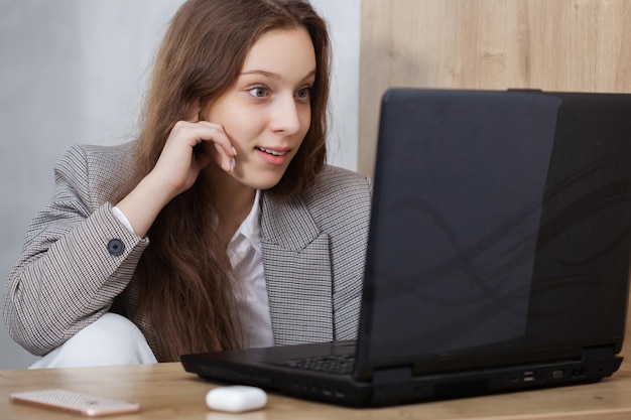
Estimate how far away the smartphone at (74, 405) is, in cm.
160.4
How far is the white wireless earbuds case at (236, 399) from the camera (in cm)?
160.0
